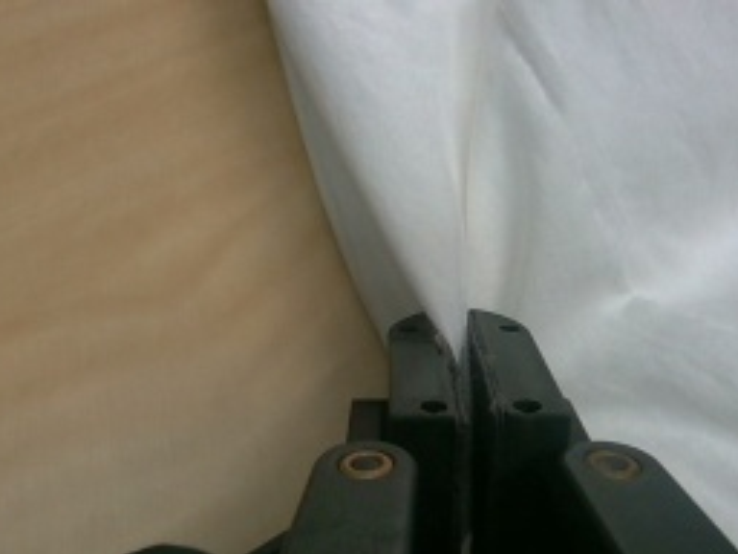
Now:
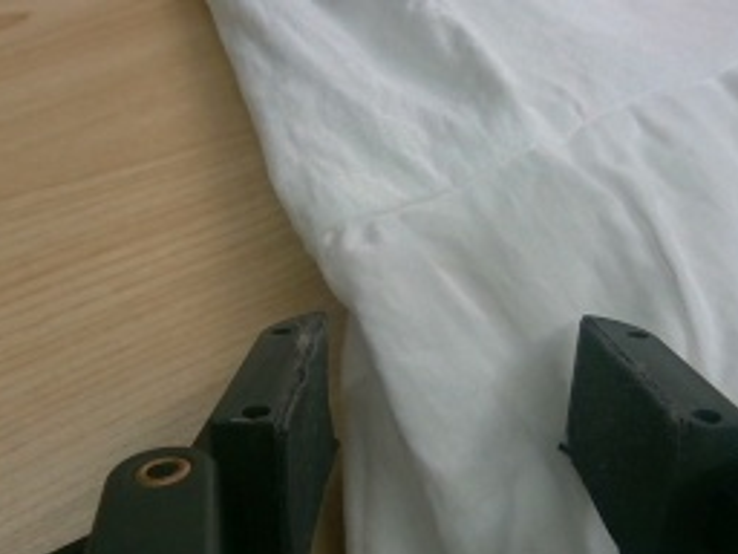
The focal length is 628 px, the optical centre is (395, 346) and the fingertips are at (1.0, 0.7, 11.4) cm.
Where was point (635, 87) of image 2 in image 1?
out of view
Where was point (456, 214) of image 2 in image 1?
out of view
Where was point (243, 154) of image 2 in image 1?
out of view
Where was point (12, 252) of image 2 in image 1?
[23, 36]
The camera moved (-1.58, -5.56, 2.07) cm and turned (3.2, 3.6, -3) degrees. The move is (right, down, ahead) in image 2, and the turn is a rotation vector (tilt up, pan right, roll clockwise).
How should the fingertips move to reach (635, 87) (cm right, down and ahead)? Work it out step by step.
Match in image 1: out of view, so can't triangulate
Depth: about 18.2 cm
Right of the camera = (x - centre x) * depth / focal length = (635 - 395) * 18.2 / 628 = 7.0 cm
Down from the camera = (y - centre y) * depth / focal length = (87 - 346) * 18.2 / 628 = -7.5 cm
From the fingertips = (right, down, depth) - fingertips = (7.0, -7.5, 18.2) - (1.0, 0.7, 11.4) = (6.0, -8.2, 6.8) cm
Would closing now pinch that exact spot? no
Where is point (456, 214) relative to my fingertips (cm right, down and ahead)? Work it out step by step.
Match in image 1: out of view, so can't triangulate
Depth: about 14.1 cm
Right of the camera = (x - centre x) * depth / focal length = (456 - 395) * 14.1 / 628 = 1.4 cm
Down from the camera = (y - centre y) * depth / focal length = (214 - 346) * 14.1 / 628 = -3.0 cm
From the fingertips = (right, down, depth) - fingertips = (1.4, -3.0, 14.1) - (1.0, 0.7, 11.4) = (0.4, -3.7, 2.7) cm
Would closing now pinch that exact spot? no
